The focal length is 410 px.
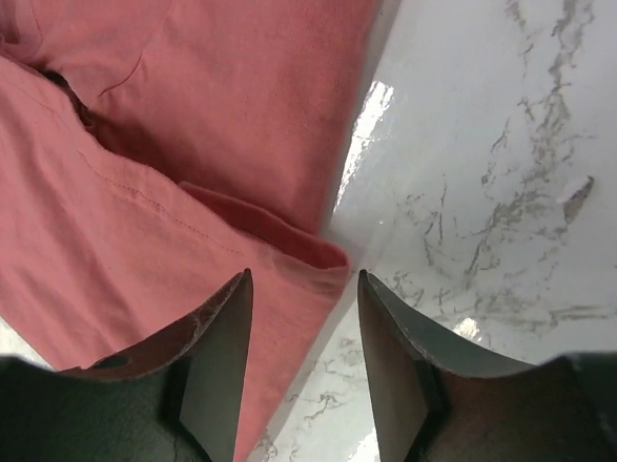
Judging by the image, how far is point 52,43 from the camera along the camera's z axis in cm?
20.4

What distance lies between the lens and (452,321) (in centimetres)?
15.6

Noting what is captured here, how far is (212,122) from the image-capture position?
172 mm

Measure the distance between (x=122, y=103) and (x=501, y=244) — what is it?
0.565 feet

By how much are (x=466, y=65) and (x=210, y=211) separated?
0.109 meters

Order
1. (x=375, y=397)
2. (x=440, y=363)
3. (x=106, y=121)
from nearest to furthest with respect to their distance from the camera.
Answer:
(x=440, y=363), (x=375, y=397), (x=106, y=121)

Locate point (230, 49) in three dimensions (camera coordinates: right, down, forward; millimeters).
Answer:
(-30, -71, 160)

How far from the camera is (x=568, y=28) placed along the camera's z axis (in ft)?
0.384

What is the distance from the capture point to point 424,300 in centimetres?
15.9

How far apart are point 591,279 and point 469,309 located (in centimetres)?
4.0

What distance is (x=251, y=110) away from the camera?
0.532 ft

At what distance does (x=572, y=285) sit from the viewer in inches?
5.23

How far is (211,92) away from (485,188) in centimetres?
11.2

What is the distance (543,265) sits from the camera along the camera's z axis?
13.5 cm

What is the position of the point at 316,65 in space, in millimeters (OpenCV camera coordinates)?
(3, -60, 148)

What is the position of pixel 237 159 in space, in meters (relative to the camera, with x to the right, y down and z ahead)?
(-0.030, -0.030, 0.171)

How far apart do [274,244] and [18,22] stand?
0.195 meters

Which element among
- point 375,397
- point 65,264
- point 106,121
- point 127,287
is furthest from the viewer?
point 65,264

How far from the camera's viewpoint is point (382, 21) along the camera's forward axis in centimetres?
14.1

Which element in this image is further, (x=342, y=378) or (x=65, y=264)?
(x=65, y=264)

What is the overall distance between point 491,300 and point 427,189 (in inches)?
1.81

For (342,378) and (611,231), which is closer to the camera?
(611,231)

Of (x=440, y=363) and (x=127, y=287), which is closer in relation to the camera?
(x=440, y=363)
